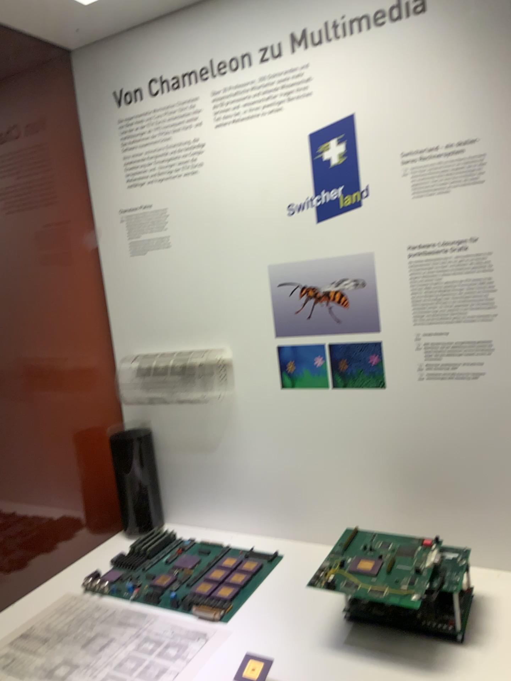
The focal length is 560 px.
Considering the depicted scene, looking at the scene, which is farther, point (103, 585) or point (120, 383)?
point (120, 383)

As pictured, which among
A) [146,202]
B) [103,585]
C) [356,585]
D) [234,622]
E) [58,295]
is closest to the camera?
[356,585]

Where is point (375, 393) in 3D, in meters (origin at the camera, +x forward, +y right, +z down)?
(0.76, 0.16, 0.08)

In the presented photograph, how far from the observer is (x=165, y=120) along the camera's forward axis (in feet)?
3.76

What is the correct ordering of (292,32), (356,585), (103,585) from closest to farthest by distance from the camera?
1. (292,32)
2. (356,585)
3. (103,585)

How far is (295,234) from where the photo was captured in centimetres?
74

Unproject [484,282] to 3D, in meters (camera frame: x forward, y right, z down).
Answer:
(0.53, 0.22, -0.05)

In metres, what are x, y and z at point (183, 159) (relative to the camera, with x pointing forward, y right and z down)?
(1.11, -0.14, -0.34)

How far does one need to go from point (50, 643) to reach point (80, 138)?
40.4 inches

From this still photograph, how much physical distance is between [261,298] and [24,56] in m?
0.89

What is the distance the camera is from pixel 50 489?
1.54 m

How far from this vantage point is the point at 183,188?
41.4 inches

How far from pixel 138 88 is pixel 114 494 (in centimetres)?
96

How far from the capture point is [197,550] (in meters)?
1.15

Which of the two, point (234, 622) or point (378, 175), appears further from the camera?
point (234, 622)

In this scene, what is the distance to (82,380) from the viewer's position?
1409 millimetres

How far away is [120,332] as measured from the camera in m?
1.30

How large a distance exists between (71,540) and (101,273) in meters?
0.73

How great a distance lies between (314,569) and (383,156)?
74cm

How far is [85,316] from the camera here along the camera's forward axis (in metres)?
1.37

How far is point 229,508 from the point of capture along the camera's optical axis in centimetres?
119

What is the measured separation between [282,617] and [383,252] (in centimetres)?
63

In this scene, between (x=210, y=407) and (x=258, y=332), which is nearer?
(x=258, y=332)
